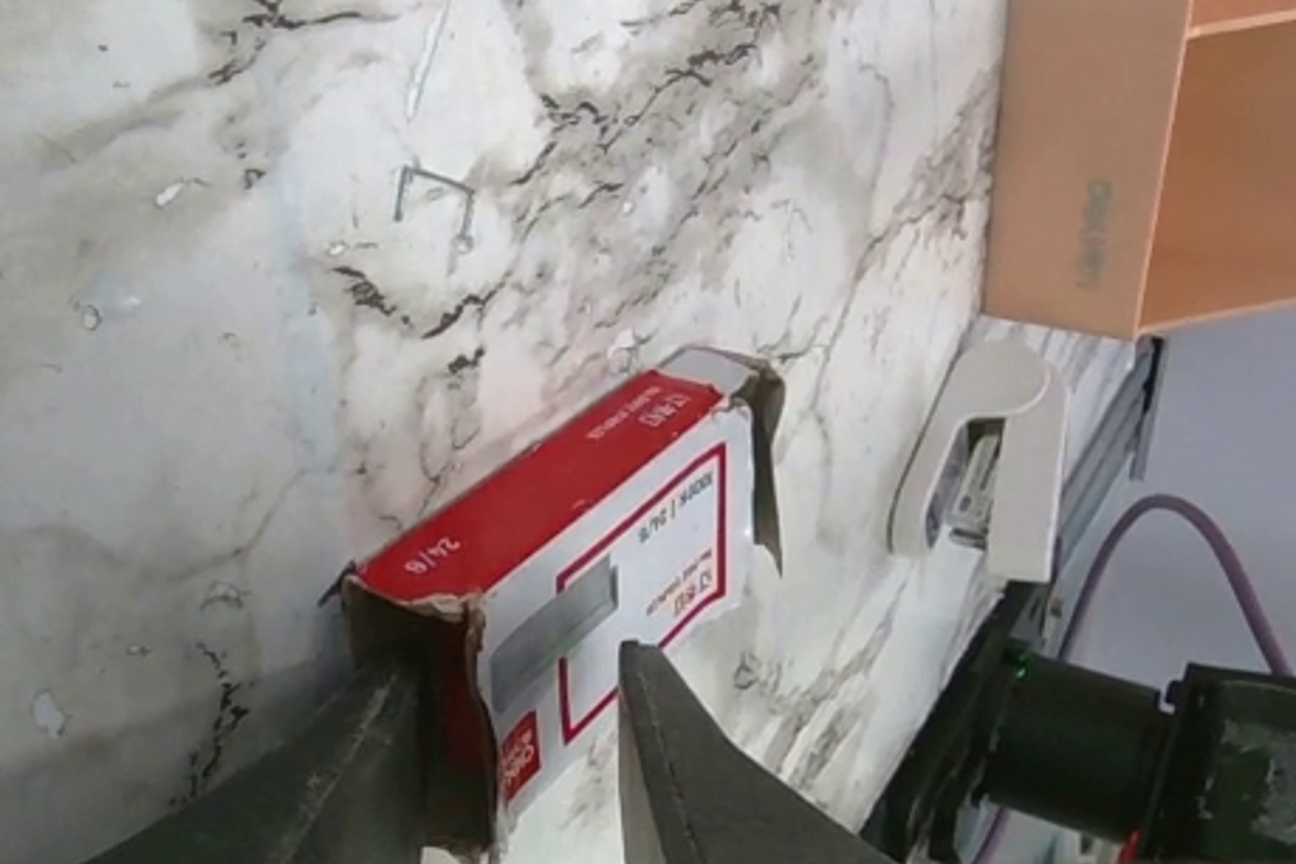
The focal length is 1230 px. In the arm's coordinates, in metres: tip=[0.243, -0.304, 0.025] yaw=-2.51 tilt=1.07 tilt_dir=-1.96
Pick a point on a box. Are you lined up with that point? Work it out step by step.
Box: pixel (580, 557)
Where the gripper would land if lowered vertically: (519, 668)
Gap right in the picture ≈ 0.010 m
Gap up in the picture ≈ 0.011 m
Picture right, in the arm's axes = (cos(yaw), sin(yaw)) = (cos(-2.51), sin(-2.51)) = (-0.807, -0.590)
Picture up, in the arm's axes = (-sin(yaw), cos(yaw)) = (0.590, -0.807)
Move = gap right × picture right + gap up × picture up = 0.010 × (-0.807, -0.590) + 0.011 × (0.590, -0.807) = (-0.002, -0.015) m
Target = tip + move = (0.243, -0.304) + (-0.002, -0.015) = (0.241, -0.319) m
Distance to move = √((-0.002)² + (-0.015)²) = 0.015 m
Lined up (within 0.02 m)? 0.015 < 0.02, so yes
